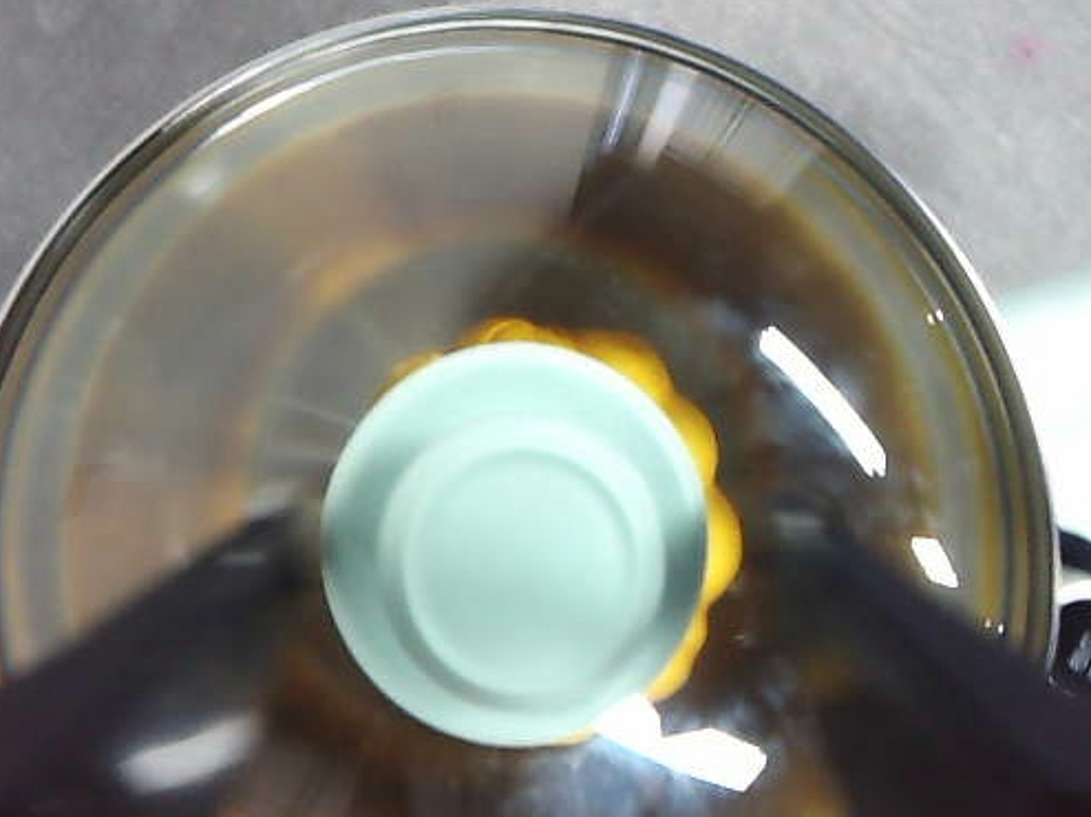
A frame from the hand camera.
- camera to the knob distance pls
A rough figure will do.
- around 10 centimetres
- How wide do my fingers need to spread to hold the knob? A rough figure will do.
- around 4 centimetres
